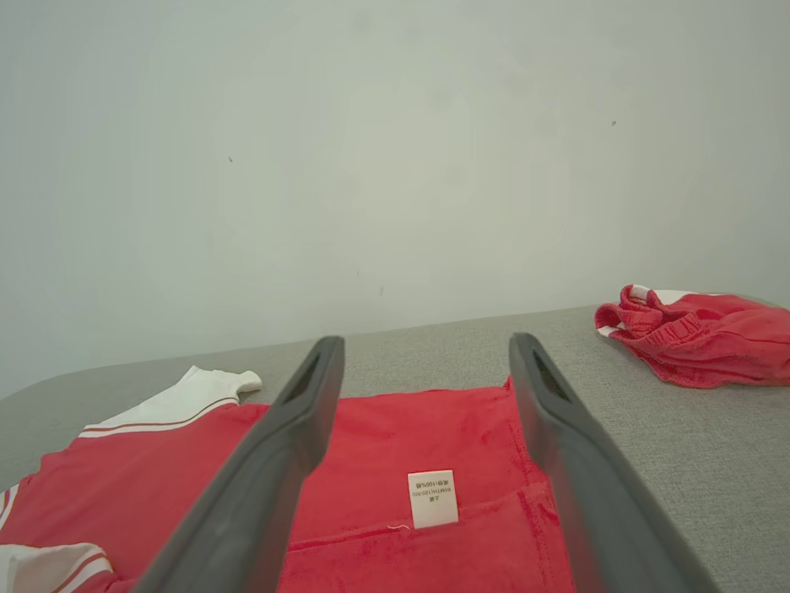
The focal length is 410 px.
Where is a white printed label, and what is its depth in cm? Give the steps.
Pixel: (435, 509)
Edges: (429, 472), (436, 524)
Span in pixels = √((436 − 429)² + (524 − 472)²) = 52 px
Physical span ≈ 3.1 cm
Distance = focal length × physical span / span in pixels = 410 × 3.1 / 52 = 24.4 cm
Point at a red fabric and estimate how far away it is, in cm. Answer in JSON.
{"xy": [712, 340], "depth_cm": 31.0}
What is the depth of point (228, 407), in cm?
37.7
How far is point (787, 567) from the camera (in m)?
0.201
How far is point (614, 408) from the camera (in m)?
0.318
